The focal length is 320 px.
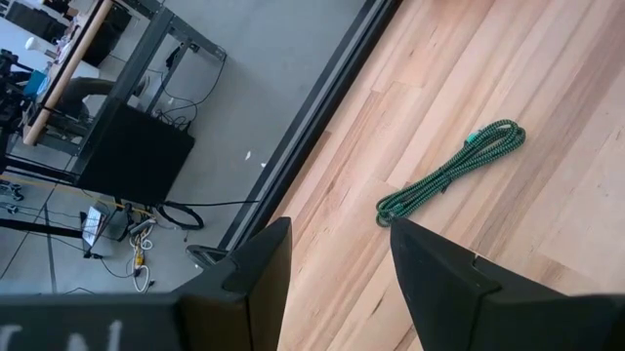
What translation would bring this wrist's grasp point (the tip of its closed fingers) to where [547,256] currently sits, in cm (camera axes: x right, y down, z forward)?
(18.5, 4.7, 15.3)

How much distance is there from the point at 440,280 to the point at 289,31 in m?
2.35

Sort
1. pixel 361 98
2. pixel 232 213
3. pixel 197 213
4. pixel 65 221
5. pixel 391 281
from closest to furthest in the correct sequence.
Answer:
pixel 391 281
pixel 361 98
pixel 232 213
pixel 197 213
pixel 65 221

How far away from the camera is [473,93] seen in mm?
348

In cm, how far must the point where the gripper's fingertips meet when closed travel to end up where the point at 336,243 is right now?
28.5

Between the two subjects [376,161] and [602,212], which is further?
[376,161]

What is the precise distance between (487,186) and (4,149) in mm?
2978

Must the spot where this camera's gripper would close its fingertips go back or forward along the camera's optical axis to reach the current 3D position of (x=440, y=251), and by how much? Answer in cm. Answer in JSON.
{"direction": "back", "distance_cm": 3.3}

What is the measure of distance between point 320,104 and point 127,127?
6.715 ft

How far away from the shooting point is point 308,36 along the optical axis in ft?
6.64

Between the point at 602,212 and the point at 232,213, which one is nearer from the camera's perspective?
the point at 602,212

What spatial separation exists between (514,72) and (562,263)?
0.643 ft

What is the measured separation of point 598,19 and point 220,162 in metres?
2.04

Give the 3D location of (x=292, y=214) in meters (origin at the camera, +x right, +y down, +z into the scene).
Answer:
(-0.032, 0.050, 0.445)

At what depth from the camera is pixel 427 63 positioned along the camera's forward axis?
0.40 m

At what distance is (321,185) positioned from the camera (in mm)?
432

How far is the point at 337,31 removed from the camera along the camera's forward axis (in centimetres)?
187.4

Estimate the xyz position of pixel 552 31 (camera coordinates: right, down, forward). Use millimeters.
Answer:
(243, -151, 321)

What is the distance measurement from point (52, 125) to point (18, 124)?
24.7 centimetres

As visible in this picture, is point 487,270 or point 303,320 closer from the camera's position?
point 487,270

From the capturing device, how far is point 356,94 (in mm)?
451

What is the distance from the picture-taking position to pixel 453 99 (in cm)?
36.0

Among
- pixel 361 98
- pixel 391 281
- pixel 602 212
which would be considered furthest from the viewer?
pixel 361 98

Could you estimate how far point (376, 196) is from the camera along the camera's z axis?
1.238ft

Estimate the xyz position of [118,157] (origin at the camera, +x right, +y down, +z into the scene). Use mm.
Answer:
(-1299, -138, 2073)

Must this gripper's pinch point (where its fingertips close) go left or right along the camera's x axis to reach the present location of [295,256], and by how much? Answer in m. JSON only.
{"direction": "left", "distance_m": 0.036}

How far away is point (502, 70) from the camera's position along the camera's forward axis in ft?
1.11
